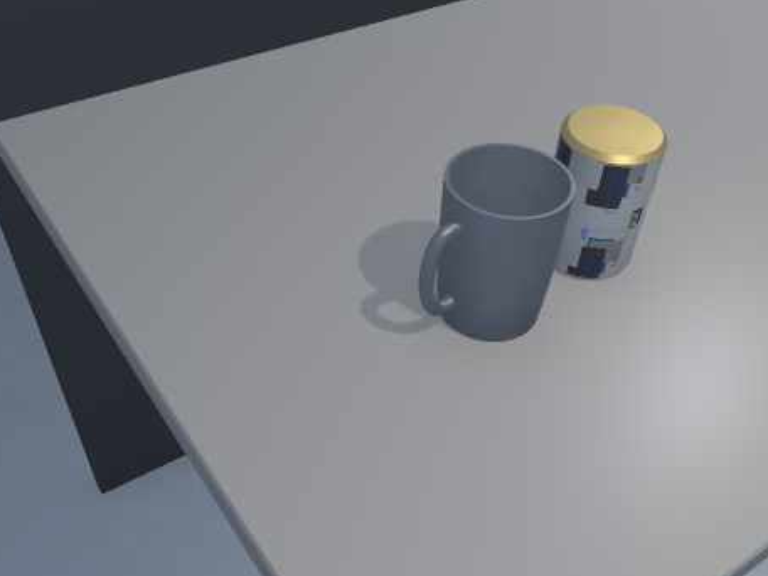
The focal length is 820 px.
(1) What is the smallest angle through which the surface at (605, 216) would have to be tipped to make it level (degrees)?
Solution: 90 degrees
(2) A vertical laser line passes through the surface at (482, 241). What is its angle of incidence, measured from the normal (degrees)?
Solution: 89 degrees
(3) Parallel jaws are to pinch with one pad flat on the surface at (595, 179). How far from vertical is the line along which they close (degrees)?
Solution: 90 degrees
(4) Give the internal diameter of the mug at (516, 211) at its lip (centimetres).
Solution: 7.8 cm
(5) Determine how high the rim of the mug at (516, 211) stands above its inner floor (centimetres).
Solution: 10.8 cm
